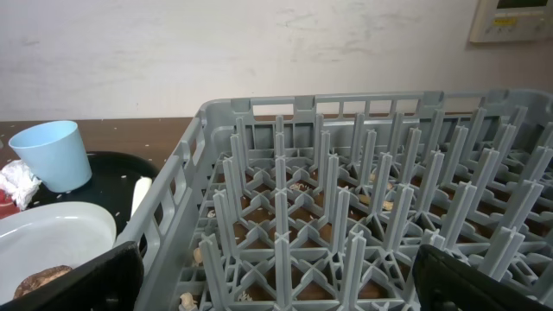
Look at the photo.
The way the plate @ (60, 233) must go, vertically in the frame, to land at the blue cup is up.
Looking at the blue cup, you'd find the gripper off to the right in this shot.
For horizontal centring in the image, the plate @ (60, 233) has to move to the right.
